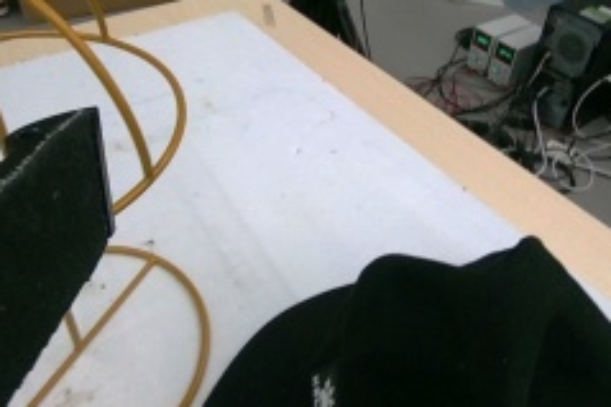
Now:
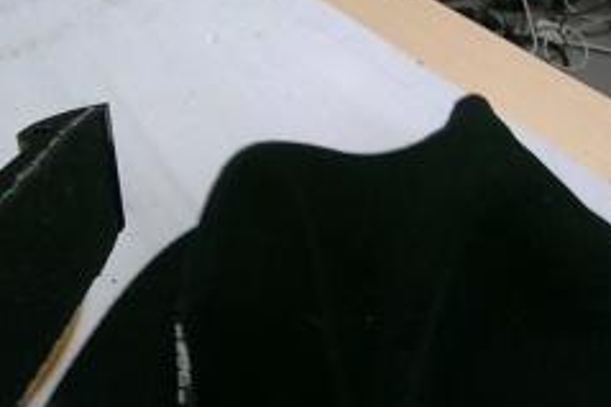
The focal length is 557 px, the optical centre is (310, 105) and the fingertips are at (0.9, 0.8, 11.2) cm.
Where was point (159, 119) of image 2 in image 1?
[258, 214]
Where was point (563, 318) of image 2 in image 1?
[588, 394]
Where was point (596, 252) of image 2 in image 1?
out of view
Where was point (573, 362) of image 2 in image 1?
out of view
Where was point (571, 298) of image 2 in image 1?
[593, 379]
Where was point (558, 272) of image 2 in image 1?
[587, 360]
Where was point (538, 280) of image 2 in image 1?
[574, 364]
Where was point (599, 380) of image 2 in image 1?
out of view
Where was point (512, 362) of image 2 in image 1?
out of view
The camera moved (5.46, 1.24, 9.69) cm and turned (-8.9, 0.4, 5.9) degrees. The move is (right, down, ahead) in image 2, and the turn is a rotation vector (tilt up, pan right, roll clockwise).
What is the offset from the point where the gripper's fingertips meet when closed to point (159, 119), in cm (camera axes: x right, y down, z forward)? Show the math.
In image 1: (258, 214)
Lens distortion: small
With the camera's turn undone = (258, 214) rotated by (8.9, -0.4, -5.9) degrees = (262, 131)
Disparity in x = 262 - 159 = 103 px
Pixels from centre = 262 - 310 = -48 px
Depth = (focal length · move right - pixels from centre · move ahead) / disparity = (557 · 5.46 - (-48) · 9.69) / 103 = (3041.22 - (-465.12)) / 103 = 3506.34 / 103 = 34.0 cm
Right of the camera = (x - centre x) · depth / focal length = (159 - 310) · 34.0 / 557 = -9.2 cm
Down from the camera = (y - centre y) · depth / focal length = (119 - 105) · 34.0 / 557 = 0.9 cm
From the fingertips = (right, down, depth) - fingertips = (-9.2, 0.9, 34.0) - (0.9, 0.8, 11.2) = (-10.1, 0.1, 22.8) cm
Between the fingers? no
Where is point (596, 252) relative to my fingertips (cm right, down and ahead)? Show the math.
In image 1: out of view, so can't triangulate
Depth by eye ≈ 13.1 cm
Right of the camera = (x - centre x) · depth / focal length = (596 - 310) · 13.1 / 557 = 6.7 cm
Down from the camera = (y - centre y) · depth / focal length = (252 - 105) · 13.1 / 557 = 3.5 cm
From the fingertips = (right, down, depth) - fingertips = (6.7, 3.5, 13.1) - (0.9, 0.8, 11.2) = (5.8, 2.7, 1.9) cm
Between the fingers? no
